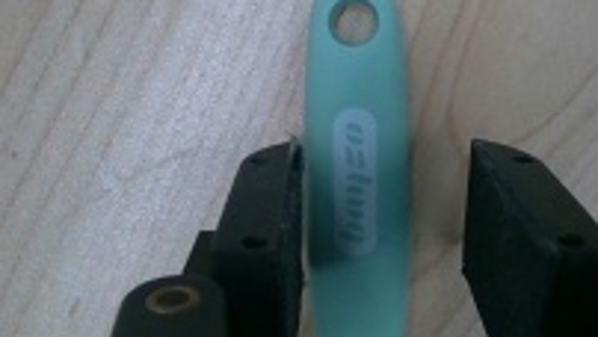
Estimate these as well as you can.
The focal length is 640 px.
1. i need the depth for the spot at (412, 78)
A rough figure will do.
0.11 m
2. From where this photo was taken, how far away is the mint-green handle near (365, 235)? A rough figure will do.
0.09 m
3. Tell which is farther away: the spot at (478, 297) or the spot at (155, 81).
The spot at (155, 81)
